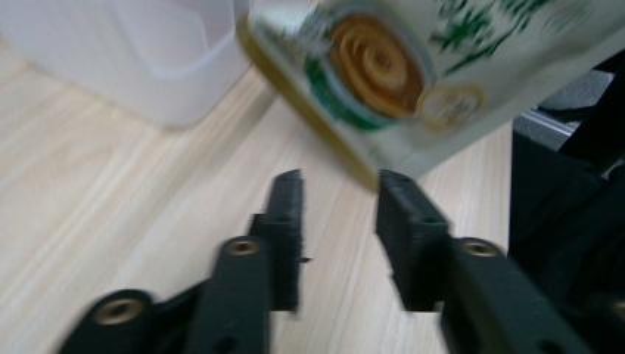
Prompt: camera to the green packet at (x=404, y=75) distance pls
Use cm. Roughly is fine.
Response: about 15 cm

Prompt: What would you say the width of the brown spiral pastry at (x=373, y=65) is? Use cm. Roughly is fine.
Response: about 3 cm

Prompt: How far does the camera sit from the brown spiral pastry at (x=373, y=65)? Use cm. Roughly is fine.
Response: about 15 cm

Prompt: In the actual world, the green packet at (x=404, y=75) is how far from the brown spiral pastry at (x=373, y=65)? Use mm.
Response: about 15 mm

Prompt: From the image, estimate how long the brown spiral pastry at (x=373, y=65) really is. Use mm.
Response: about 55 mm

